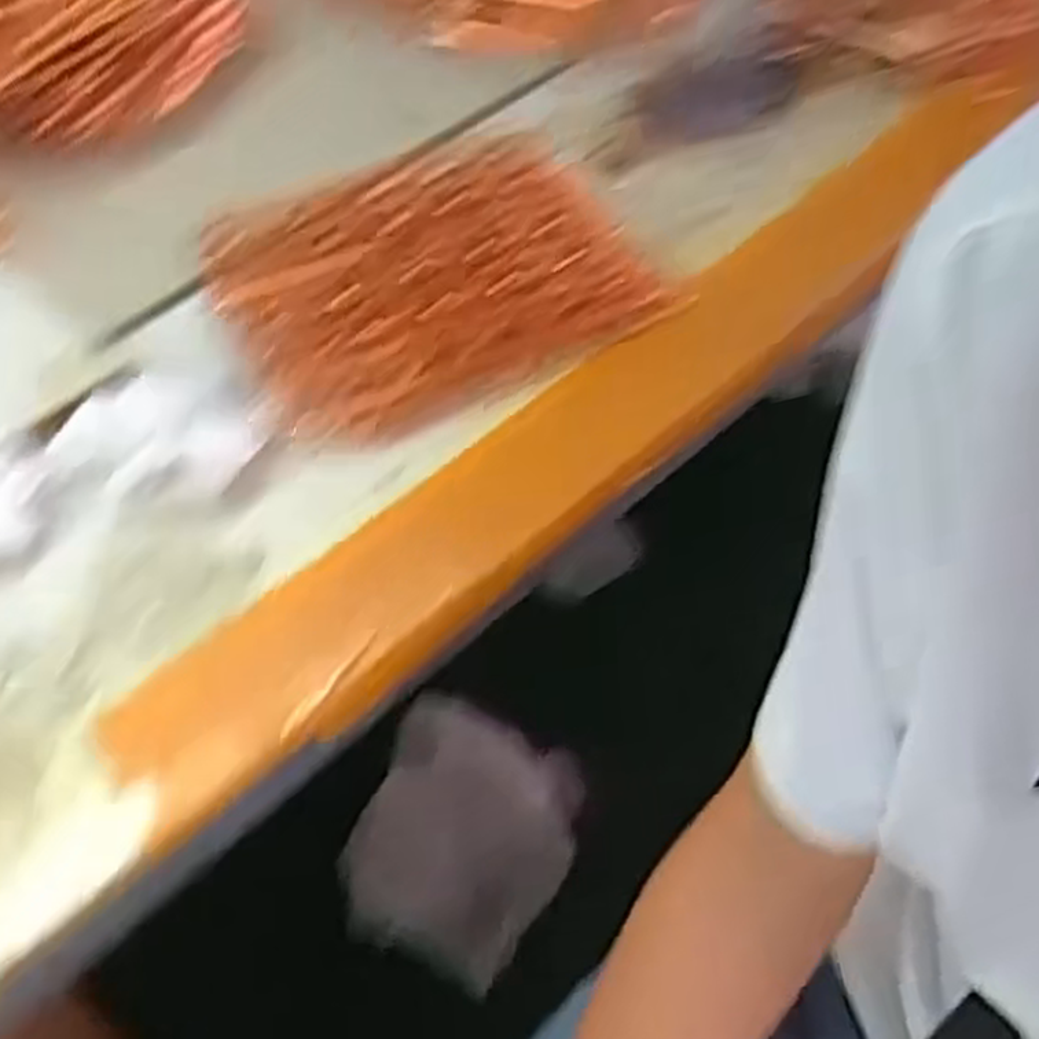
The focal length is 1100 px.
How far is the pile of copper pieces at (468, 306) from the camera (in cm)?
68.8
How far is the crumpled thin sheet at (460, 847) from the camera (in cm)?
110.0
